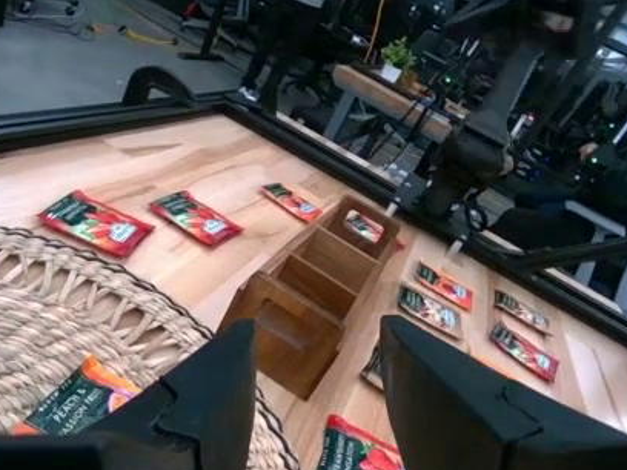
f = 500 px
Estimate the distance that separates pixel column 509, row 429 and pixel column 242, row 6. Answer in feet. 14
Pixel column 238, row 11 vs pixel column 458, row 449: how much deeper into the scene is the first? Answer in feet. 13
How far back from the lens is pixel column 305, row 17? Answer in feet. 11
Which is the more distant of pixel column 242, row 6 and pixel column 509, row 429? pixel column 242, row 6
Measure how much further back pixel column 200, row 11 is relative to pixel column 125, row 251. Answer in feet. 13
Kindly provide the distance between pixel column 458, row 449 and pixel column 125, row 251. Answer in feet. 1
